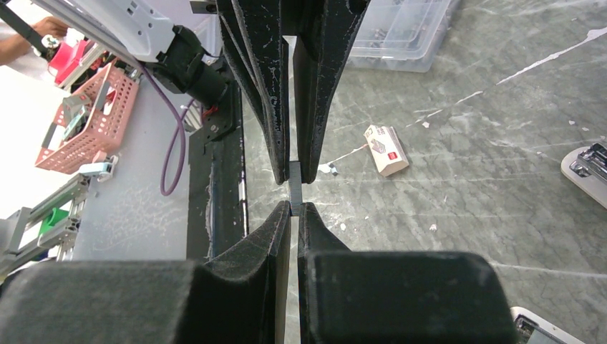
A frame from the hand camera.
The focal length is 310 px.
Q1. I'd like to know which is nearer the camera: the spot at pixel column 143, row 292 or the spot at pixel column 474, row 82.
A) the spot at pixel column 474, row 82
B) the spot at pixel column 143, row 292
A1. B)

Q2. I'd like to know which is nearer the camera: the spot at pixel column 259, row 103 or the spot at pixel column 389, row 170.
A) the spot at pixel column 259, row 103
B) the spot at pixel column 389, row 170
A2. A)

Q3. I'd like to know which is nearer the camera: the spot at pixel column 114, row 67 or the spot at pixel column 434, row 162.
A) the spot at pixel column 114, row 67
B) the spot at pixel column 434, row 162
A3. B)

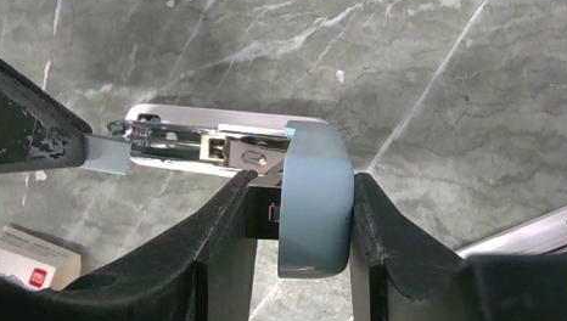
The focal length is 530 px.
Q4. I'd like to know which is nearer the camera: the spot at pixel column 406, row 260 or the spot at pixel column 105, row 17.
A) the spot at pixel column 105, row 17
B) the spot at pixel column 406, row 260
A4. B)

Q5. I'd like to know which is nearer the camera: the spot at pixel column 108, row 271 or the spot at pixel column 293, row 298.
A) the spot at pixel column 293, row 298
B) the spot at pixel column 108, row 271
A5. B)

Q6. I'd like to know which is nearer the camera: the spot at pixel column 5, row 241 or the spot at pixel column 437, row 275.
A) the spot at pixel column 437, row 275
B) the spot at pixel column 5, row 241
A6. A)

